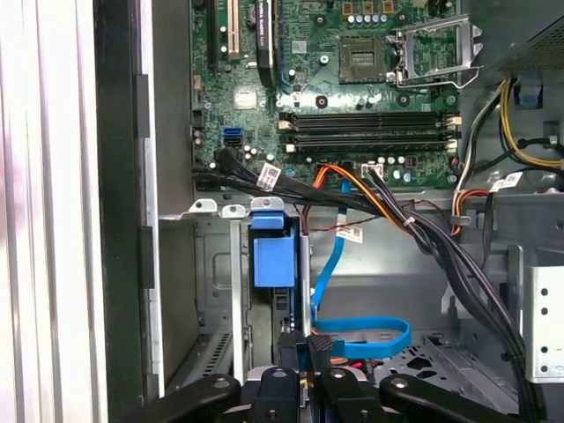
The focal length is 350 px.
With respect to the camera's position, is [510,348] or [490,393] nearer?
[510,348]

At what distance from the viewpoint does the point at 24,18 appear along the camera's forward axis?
34.9 centimetres

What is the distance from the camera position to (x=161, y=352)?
180mm

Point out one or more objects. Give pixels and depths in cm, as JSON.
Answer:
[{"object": "blue latch plate", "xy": [273, 255], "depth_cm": 18.7}]

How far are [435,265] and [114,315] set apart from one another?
29.0 cm

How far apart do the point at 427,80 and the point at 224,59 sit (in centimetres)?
18.9

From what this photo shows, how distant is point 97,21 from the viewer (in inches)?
6.64

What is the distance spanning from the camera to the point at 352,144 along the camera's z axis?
308 millimetres

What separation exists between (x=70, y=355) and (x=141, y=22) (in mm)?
336

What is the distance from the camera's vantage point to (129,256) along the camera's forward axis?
0.564 feet

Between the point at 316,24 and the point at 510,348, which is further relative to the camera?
the point at 316,24

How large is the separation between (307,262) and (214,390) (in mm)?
104

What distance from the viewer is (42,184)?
0.352 m

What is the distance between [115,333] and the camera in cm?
17.3

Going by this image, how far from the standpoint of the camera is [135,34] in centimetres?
17.3

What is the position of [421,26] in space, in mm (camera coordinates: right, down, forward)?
(129, -173, 315)

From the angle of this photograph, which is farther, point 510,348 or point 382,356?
point 510,348

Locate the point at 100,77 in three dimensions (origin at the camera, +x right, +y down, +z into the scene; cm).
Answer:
(-8.8, -6.8, 17.0)
